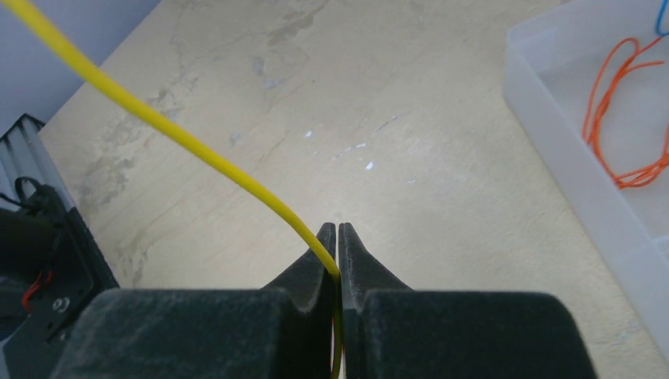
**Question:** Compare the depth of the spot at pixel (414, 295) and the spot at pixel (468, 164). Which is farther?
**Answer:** the spot at pixel (468, 164)

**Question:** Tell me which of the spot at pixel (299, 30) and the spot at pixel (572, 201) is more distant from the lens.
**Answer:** the spot at pixel (299, 30)

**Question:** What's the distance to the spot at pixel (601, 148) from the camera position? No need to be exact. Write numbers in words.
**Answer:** twenty-two centimetres

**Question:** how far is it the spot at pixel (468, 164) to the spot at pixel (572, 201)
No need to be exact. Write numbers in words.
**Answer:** seven centimetres

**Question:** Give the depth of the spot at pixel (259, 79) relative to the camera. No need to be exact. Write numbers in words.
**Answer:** thirty-seven centimetres

